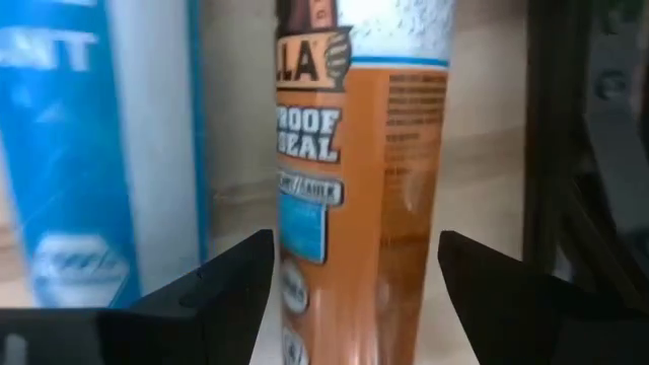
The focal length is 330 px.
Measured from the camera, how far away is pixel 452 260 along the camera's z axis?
9.5 centimetres

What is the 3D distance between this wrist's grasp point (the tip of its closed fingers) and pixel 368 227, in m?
0.02

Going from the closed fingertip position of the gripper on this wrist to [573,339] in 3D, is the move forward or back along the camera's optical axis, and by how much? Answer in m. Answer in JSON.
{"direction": "back", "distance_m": 0.054}

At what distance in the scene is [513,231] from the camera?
0.17 m

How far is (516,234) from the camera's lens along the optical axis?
0.565 ft

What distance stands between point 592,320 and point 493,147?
0.393 ft

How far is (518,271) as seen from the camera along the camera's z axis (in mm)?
74

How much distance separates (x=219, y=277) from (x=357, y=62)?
0.06 meters

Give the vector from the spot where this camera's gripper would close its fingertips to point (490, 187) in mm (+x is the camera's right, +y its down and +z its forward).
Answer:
(70, -17, 53)

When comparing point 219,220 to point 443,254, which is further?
point 219,220

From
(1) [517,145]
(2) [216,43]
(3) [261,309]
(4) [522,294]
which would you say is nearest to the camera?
(4) [522,294]

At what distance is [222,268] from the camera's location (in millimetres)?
76

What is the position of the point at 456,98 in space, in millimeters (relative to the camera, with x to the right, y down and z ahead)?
(58, -38, 144)

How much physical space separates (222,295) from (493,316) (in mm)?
62

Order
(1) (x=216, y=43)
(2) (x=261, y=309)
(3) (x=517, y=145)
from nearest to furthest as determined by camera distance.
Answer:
(2) (x=261, y=309)
(1) (x=216, y=43)
(3) (x=517, y=145)

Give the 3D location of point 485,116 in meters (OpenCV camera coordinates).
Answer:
(0.074, -0.032, 0.153)

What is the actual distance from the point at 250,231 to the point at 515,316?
102 millimetres

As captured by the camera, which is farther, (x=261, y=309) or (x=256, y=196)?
(x=256, y=196)

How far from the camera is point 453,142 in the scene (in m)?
0.15

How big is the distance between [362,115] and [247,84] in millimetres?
62

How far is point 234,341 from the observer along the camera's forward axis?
0.07 meters

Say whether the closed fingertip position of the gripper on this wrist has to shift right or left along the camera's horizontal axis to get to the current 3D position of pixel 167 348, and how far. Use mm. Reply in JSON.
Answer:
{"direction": "left", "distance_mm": 34}

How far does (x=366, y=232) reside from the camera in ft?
0.29

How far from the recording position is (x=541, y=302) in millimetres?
62

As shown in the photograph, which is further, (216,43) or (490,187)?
(490,187)

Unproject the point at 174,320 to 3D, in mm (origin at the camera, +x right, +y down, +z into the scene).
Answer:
(-23, 21, 51)

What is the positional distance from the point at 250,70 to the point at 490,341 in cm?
11.5
